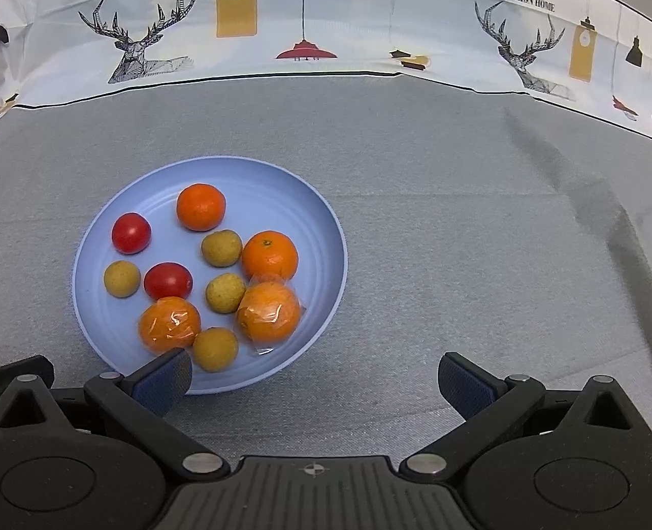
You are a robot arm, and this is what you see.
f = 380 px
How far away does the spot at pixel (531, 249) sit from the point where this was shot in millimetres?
307 millimetres.

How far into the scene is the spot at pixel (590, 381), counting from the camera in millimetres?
77 millimetres.

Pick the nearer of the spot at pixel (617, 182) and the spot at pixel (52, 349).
The spot at pixel (52, 349).

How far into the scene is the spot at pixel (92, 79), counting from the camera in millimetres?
412 millimetres.

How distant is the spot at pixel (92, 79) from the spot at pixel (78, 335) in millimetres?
393 millimetres.

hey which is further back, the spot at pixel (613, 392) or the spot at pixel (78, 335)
The spot at pixel (78, 335).

